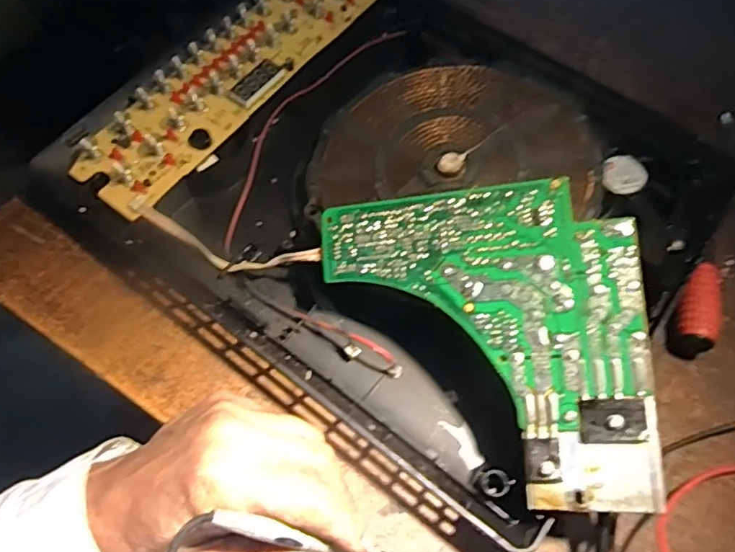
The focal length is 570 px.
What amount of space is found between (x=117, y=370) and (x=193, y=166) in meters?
0.143

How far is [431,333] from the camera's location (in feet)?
1.122

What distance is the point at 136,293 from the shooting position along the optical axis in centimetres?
36.0

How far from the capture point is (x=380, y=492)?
318 mm

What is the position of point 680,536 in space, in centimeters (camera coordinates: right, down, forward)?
(17.1, 14.2, 31.7)

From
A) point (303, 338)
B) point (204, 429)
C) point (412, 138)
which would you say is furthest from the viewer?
point (412, 138)

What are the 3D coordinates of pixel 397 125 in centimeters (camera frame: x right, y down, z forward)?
(2.0, -10.2, 38.9)

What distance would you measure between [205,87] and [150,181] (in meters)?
0.084

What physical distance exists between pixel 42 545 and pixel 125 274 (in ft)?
0.524

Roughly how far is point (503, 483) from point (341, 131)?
0.244 m

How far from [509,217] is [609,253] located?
0.052 m

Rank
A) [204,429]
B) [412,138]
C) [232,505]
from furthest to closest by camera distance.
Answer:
[412,138]
[204,429]
[232,505]

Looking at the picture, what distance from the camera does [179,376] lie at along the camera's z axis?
33.8 cm

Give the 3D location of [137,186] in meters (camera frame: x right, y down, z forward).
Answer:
(-0.150, -0.059, 0.367)

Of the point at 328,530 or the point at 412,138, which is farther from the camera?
the point at 412,138

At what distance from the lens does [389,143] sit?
38.4 cm

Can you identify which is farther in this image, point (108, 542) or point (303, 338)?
point (303, 338)

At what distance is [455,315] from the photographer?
30.6cm

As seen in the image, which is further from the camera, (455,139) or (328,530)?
(455,139)

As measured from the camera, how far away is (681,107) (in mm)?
450

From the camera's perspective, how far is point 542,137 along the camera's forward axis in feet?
1.215

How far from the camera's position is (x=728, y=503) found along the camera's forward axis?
32.7 cm

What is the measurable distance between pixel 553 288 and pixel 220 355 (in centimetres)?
19.6
